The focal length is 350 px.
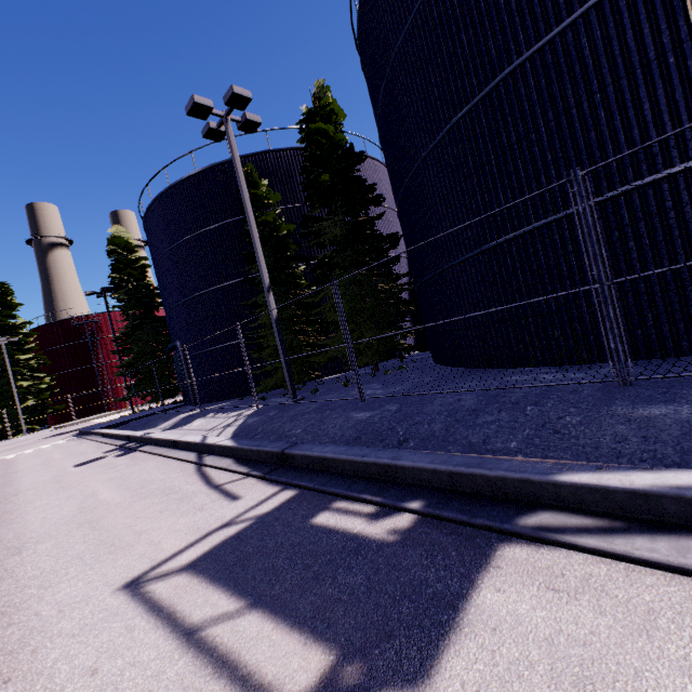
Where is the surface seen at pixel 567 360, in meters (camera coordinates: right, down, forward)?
(4.56, 0.30, 7.13)

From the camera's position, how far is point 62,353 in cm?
4156

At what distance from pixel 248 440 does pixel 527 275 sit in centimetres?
673

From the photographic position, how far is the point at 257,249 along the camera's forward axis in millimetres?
11633

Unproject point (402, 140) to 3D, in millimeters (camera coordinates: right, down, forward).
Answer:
(1729, -6274, 10539)

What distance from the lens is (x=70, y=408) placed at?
38062mm

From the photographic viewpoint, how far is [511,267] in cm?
776

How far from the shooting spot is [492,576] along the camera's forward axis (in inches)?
86.2

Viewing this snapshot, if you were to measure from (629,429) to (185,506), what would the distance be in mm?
5547

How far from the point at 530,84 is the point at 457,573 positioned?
8362mm

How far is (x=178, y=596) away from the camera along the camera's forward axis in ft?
9.07

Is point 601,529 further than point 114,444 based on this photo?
No

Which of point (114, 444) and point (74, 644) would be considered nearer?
point (74, 644)

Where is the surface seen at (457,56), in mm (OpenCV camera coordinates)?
(2524, -6524, 7805)

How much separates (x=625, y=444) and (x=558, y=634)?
2751 mm

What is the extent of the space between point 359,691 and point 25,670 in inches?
94.6

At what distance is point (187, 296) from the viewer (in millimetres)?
19609

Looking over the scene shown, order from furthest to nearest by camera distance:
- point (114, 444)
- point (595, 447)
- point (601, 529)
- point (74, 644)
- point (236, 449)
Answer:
point (114, 444), point (236, 449), point (595, 447), point (74, 644), point (601, 529)

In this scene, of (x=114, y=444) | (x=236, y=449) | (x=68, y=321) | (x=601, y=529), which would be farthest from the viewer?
(x=68, y=321)

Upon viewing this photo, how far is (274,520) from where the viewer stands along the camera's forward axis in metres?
3.68

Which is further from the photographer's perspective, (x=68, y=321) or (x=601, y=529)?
(x=68, y=321)

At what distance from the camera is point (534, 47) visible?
6.48 m

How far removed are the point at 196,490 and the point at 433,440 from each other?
3.68 metres
